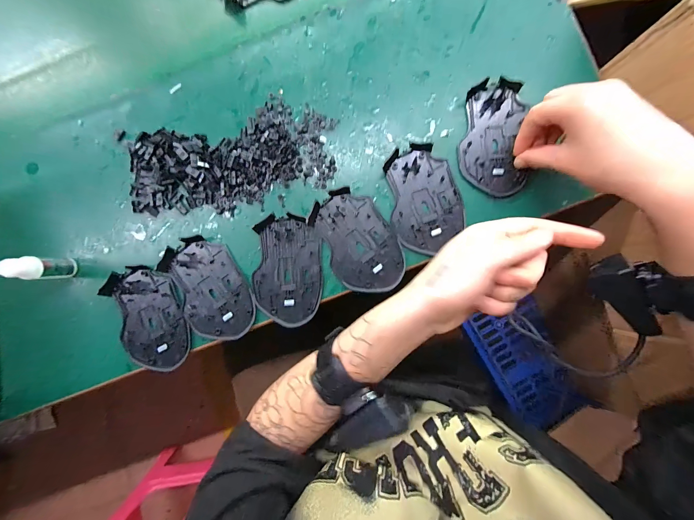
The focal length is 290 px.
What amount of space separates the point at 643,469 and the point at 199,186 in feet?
1.578

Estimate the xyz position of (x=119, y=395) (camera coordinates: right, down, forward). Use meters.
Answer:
(-0.829, 0.494, 1.067)

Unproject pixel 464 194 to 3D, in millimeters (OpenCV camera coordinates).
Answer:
(123, -69, 306)

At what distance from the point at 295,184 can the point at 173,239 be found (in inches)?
5.78

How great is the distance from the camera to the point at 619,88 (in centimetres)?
21.9

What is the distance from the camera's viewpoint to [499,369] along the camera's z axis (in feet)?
2.093

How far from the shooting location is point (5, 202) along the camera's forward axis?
0.340 m

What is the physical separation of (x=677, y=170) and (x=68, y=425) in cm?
161.3

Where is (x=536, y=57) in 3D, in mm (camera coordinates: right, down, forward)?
(202, -217, 312)

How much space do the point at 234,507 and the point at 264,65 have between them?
16.43 inches

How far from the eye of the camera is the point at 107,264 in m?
0.334

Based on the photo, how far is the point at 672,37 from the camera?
25.1 cm

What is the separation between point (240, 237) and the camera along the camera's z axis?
0.319m

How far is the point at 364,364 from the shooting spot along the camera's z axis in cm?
25.2

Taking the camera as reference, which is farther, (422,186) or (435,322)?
(422,186)

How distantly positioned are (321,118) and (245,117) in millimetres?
83

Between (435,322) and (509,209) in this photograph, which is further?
(509,209)

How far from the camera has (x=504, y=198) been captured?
305 millimetres

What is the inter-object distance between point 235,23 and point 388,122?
0.209 metres

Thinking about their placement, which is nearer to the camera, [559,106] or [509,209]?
[559,106]

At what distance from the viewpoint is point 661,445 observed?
0.239 m

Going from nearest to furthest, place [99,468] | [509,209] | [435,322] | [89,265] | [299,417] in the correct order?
[435,322] < [299,417] < [509,209] < [89,265] < [99,468]

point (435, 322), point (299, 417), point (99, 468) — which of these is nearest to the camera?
point (435, 322)
